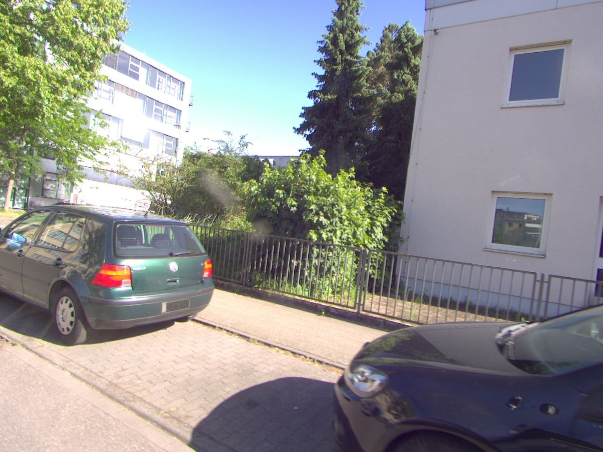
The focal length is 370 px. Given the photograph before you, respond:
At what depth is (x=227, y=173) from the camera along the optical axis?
70.1 ft

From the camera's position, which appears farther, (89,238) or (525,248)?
(525,248)

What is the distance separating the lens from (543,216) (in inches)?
444

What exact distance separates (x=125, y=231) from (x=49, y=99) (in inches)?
249

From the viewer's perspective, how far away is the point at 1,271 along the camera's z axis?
188 inches

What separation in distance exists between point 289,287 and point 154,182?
9.46 metres

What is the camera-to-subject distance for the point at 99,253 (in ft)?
12.7

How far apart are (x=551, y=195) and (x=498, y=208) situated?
121cm

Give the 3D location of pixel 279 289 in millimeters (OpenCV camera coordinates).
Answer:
(-433, 1220, 7418)

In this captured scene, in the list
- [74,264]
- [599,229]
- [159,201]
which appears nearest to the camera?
[74,264]

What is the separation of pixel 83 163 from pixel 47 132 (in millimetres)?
8634

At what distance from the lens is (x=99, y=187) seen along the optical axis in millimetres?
37246

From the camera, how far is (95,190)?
36910mm

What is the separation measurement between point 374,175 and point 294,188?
28.7 ft

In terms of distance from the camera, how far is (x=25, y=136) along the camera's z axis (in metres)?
27.3

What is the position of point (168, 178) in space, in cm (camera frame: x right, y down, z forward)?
(-542, -185, 1524)

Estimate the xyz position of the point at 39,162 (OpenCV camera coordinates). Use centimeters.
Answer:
(-1931, -451, 2764)

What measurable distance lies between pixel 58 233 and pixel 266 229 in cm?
401

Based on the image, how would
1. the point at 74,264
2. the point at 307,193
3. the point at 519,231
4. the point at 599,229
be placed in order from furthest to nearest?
the point at 519,231
the point at 599,229
the point at 307,193
the point at 74,264

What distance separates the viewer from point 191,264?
176 inches

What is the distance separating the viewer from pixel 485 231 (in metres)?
9.77

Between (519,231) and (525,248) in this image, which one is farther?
(519,231)

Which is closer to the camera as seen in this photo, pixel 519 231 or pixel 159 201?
pixel 519 231
